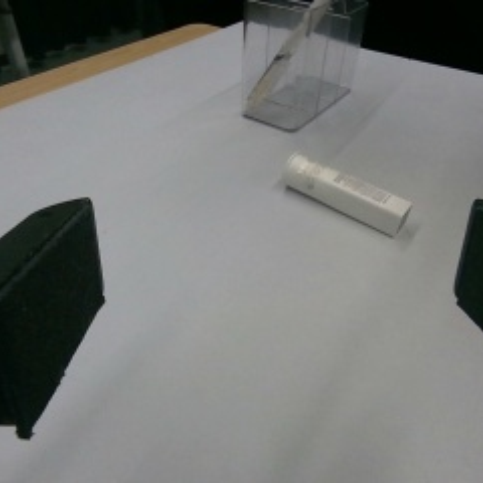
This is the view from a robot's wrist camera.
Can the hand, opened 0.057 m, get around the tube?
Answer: Yes.
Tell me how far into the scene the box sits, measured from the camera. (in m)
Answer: 0.363
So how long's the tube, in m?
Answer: 0.090
